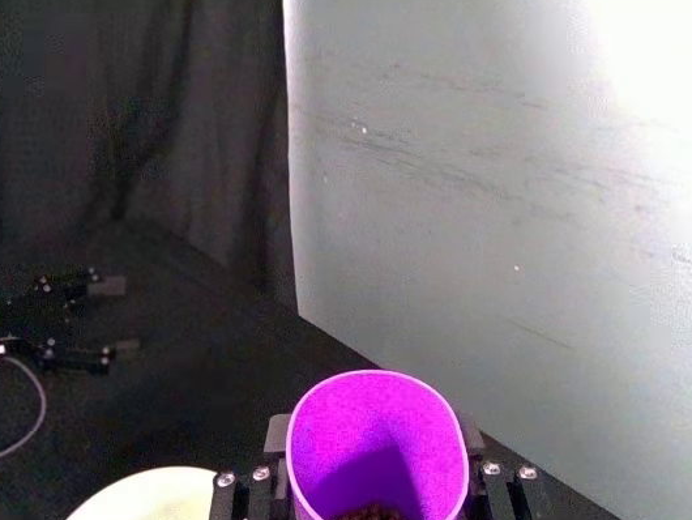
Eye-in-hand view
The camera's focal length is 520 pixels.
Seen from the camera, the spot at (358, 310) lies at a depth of 103.6 cm.
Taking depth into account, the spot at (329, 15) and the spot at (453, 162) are 34.2 cm apart.
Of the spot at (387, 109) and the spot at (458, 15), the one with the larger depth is the spot at (387, 109).
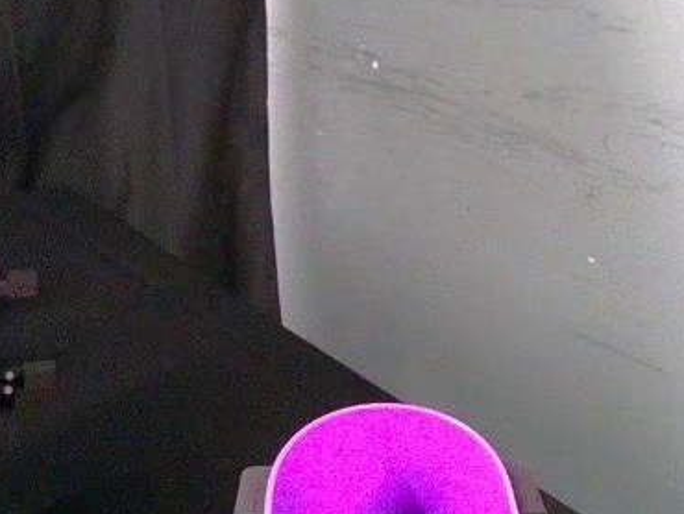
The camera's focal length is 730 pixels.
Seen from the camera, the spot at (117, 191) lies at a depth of 98.2 cm.
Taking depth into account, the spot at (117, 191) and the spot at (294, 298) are 32.1 cm apart.
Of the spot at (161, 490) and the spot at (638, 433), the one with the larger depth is the spot at (638, 433).
